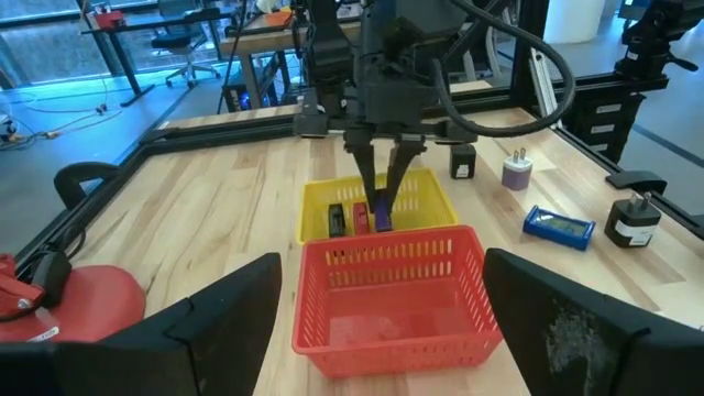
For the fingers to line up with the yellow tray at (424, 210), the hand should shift 71 millimetres to the right.
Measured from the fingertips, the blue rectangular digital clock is 331 millimetres away.
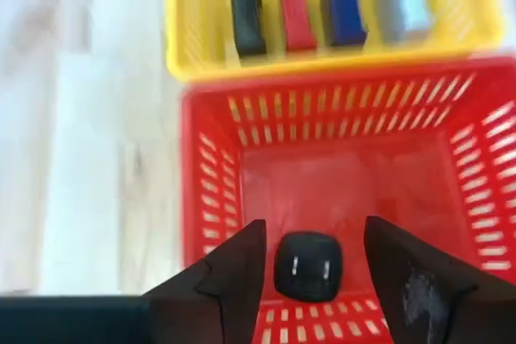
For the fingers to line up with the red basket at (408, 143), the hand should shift 60 millimetres to the right.
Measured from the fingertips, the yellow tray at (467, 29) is 129 millimetres away.
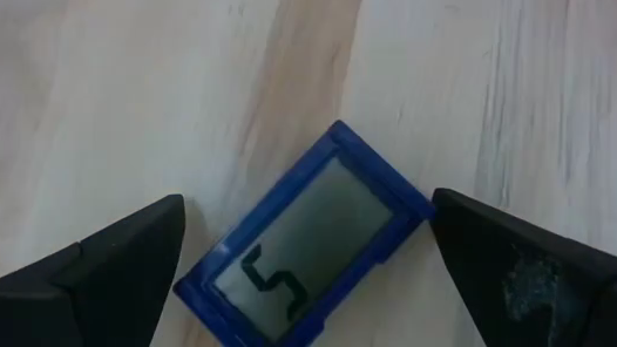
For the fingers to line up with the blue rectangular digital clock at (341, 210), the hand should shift 7 millimetres to the right.
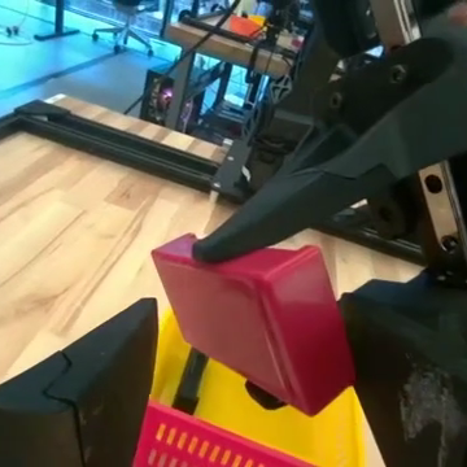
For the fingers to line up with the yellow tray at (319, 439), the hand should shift 68 millimetres to the right.
